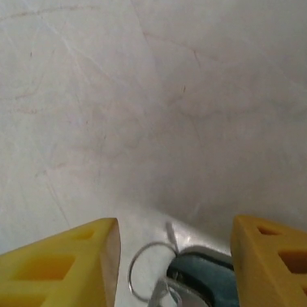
gripper-frame offset to the keys at (194, 270) (millimetres; use signs: + is left and up and forward): -6, -16, 0
